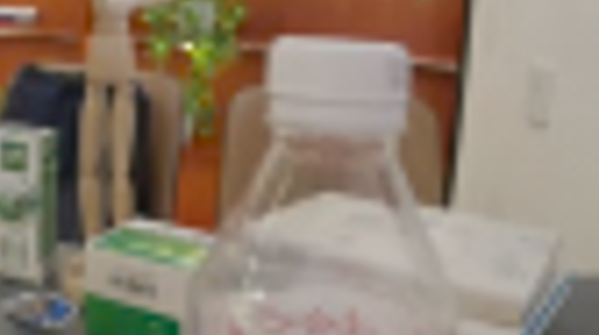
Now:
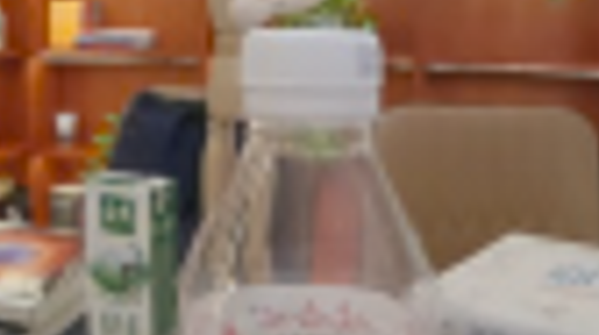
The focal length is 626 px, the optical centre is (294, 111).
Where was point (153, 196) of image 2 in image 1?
[42, 142]
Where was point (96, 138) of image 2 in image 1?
out of view
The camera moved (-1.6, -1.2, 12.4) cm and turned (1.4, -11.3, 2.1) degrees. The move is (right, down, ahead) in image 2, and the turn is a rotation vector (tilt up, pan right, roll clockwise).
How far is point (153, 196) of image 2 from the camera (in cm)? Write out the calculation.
Match in image 1: (42, 142)
Lens distortion: too large to triangulate
Depth by eye ≈ 39.9 cm
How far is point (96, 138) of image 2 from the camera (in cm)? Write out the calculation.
Match in image 1: out of view, so can't triangulate
Depth by eye ≈ 263.0 cm
